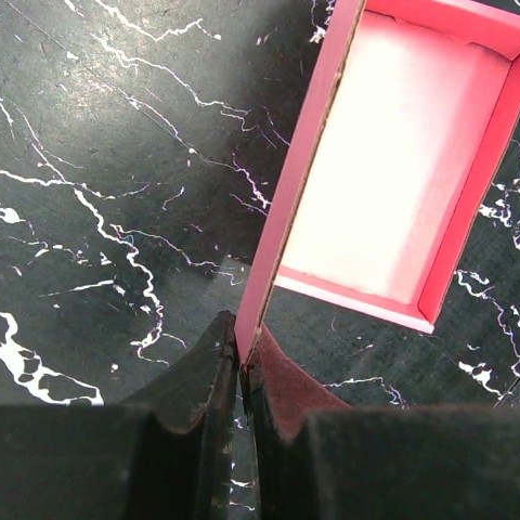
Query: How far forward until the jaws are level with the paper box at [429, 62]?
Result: The paper box at [429, 62] lies ahead of the gripper tips, along the gripper axis, by 4.3 inches.
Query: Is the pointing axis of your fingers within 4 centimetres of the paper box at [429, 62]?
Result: no
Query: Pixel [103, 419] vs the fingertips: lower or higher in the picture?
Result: In the picture, pixel [103, 419] appears lower than the fingertips.
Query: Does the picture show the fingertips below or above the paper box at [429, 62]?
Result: In the picture, the fingertips are below the paper box at [429, 62].
